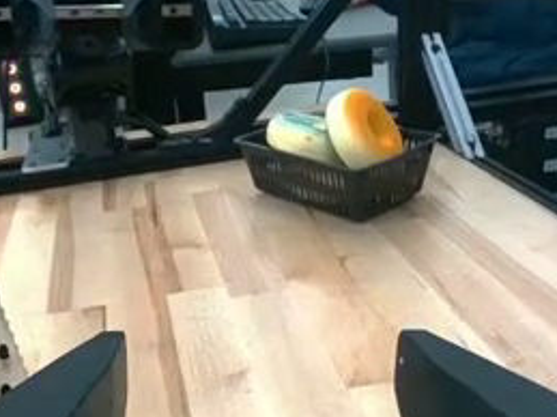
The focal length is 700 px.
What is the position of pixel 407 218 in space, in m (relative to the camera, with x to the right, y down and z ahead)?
(0.104, 0.009, 0.591)

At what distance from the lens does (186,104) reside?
3.488 ft

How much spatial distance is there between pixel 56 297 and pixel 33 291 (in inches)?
1.05

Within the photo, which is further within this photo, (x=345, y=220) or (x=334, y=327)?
(x=345, y=220)

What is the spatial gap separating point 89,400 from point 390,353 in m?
0.35

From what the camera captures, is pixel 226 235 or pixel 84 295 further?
pixel 226 235

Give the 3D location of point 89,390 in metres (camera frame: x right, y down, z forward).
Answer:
(-0.022, 0.021, 0.079)

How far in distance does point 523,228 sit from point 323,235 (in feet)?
0.50

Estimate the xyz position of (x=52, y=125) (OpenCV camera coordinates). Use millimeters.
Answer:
(-263, -96, 788)

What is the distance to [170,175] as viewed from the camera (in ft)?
2.40

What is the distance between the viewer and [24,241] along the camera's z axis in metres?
0.60

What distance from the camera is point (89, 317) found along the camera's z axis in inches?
18.50

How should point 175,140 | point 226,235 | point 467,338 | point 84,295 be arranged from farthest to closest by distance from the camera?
point 175,140 → point 226,235 → point 84,295 → point 467,338

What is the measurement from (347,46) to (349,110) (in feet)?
1.52

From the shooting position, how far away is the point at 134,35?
54.1 cm

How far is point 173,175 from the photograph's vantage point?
2.403 ft

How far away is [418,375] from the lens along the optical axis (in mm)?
100

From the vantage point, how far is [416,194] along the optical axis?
634 millimetres

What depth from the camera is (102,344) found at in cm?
9.5

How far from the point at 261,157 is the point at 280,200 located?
0.04 metres

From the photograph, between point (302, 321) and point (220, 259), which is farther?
point (220, 259)

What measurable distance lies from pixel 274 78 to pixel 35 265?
34.2cm

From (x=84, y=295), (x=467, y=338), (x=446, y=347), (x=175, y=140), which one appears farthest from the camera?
(x=175, y=140)
